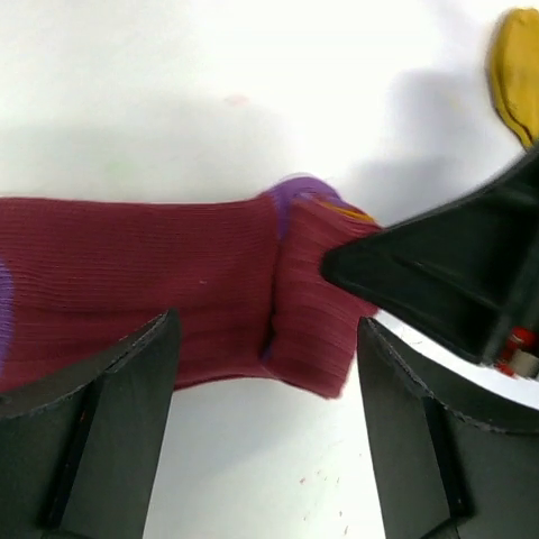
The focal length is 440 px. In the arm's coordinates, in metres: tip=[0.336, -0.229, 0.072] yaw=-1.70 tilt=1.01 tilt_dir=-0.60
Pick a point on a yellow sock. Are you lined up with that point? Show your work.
Yellow sock: at (532, 83)
Going straight down, the gripper lands at: (201, 309)
Error right in the picture ≈ 0.260 m
Error up in the picture ≈ 0.157 m
Picture right, in the arm's axes = (cos(yaw), sin(yaw)) = (cos(-1.70), sin(-1.70)) = (-0.129, -0.992)
Picture up, in the arm's axes = (-sin(yaw), cos(yaw)) = (0.992, -0.129)
Move = error right × picture right + error up × picture up = 0.260 × (-0.129, -0.992) + 0.157 × (0.992, -0.129) = (0.122, -0.278) m
Goal = tip + move = (0.336, -0.229) + (0.122, -0.278) = (0.458, -0.507) m
Length of the move = √(0.122² + (-0.278)²) = 0.304 m
Lined up (within 0.02 m)? 0.304 ≥ 0.02, so no
